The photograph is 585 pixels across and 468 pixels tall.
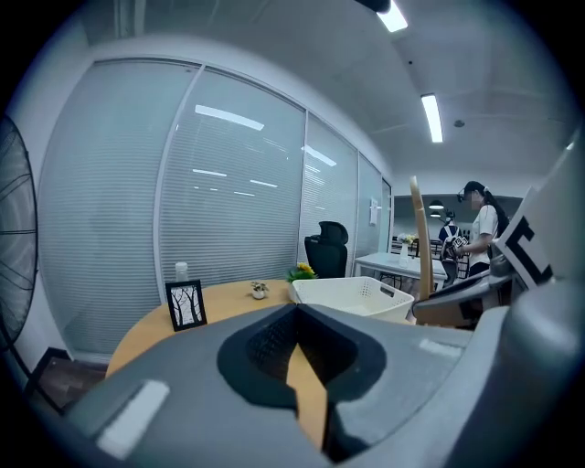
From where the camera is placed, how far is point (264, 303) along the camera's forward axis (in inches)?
22.42

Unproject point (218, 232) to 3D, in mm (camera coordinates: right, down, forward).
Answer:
(-503, -29, 856)

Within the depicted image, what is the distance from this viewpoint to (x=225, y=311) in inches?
18.55

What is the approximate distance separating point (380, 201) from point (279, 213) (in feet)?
7.767

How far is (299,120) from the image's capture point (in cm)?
114.0

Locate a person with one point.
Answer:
(480, 229)

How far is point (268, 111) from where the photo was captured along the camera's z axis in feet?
3.102

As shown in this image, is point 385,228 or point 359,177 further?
point 385,228

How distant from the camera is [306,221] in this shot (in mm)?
1295

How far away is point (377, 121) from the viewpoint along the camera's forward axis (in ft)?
6.790

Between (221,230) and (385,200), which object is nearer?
(221,230)

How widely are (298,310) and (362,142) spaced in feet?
8.915

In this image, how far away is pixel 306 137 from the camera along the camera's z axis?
1203 millimetres

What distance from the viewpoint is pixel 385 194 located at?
8.875 ft

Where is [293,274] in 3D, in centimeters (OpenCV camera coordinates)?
(0.1, 17.0, 60.9)

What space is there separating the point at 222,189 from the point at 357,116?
8.440ft

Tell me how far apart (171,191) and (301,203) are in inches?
39.36

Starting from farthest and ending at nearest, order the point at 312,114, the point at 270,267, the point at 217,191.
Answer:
1. the point at 312,114
2. the point at 270,267
3. the point at 217,191
